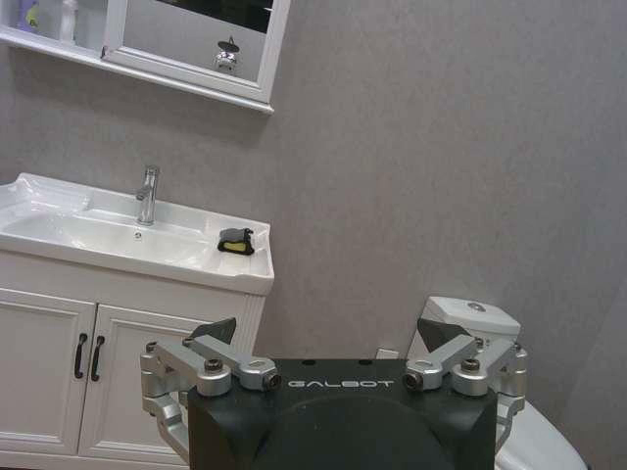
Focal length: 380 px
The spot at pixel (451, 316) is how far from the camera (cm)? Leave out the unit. 126
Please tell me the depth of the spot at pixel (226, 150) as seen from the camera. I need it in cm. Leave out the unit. 120
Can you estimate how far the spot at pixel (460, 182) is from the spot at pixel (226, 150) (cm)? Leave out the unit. 78
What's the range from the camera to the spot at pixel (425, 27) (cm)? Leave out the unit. 116
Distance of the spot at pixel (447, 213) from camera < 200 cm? yep
